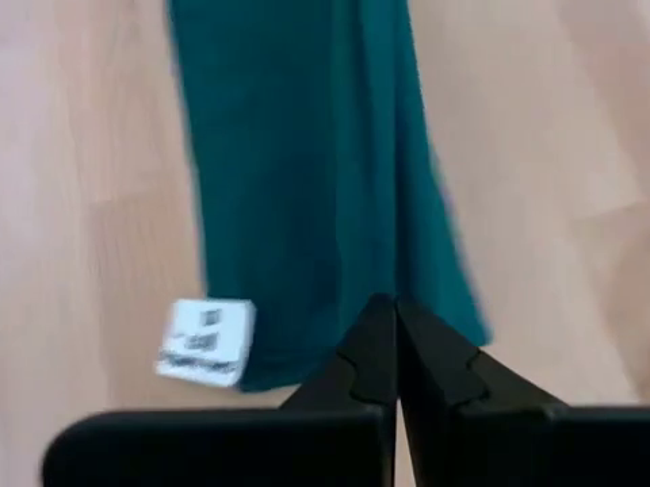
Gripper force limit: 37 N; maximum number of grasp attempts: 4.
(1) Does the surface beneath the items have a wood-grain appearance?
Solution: Yes, it does.
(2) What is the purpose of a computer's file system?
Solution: A file system organizes how data is stored on and retrieved from a storage device.
(3) Depth estimate for pixel (x=190, y=83), please. [cm]
Solution: 24.2 centimeters
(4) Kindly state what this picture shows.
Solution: The picture shows a black gripper over a teal cloth with a white label, resting on a light wooden surface.
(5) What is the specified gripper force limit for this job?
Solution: The gripper force limit is 37 N.
(6) Next: the tag located at (x=206, y=342) or pixel (x=75, y=43), which is closer to the camera?
Solution: The tag located at (x=206, y=342)
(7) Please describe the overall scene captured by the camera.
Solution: A piece of teal fabric lies on a light wood-grain surface, with a small white label bearing dark markings at one of its lower corners. Black gripper parts extend into the view from the bottom edge. The image is somewhat blurry.
